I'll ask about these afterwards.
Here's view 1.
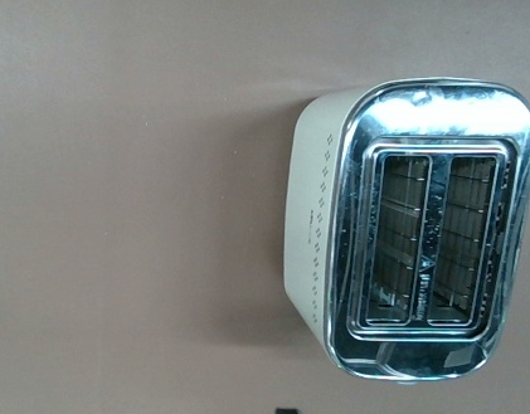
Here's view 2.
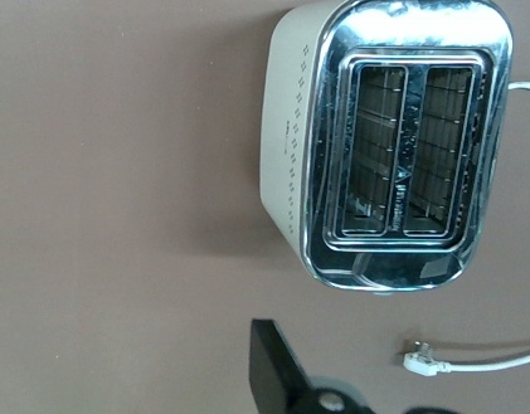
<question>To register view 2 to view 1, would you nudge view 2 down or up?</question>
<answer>down</answer>
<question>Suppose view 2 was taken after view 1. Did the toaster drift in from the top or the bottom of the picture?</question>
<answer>the bottom</answer>
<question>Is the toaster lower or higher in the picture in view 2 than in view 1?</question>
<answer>higher</answer>
